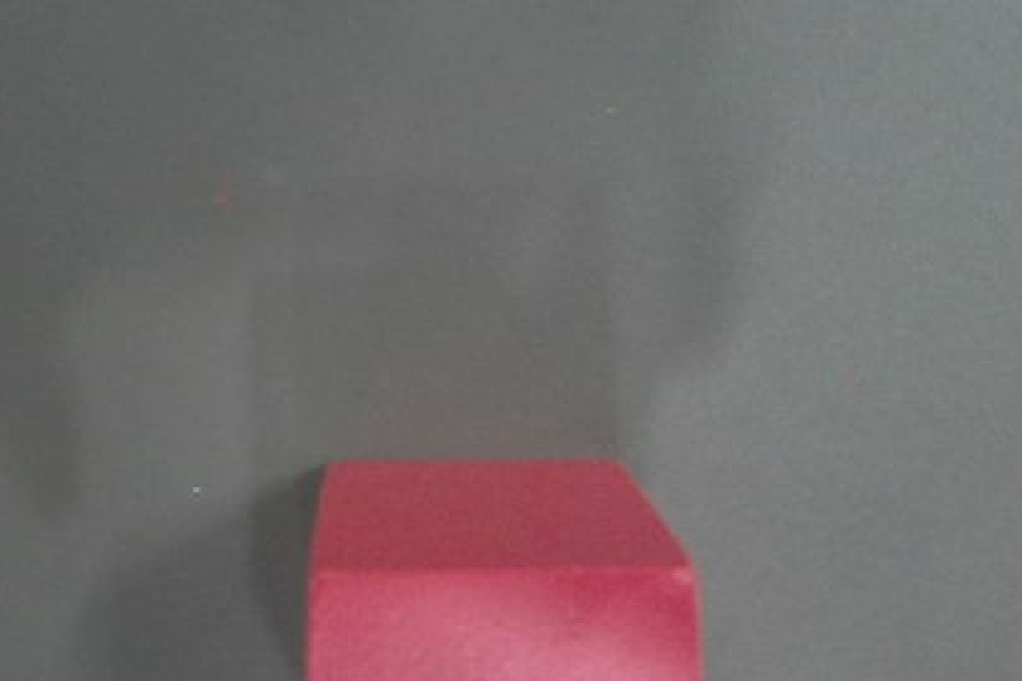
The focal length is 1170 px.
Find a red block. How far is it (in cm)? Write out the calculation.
Position in the image: (500, 609)
Edges: (309, 624), (697, 624)
Size in pixels = 697 - 309 = 388 px
True size: about 5.2 cm
Depth = focal length * true size / size in pixels = 1170 * 5.2 / 388 = 15.7 cm
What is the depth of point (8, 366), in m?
0.199
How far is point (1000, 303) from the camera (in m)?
0.196
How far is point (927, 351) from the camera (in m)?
0.196
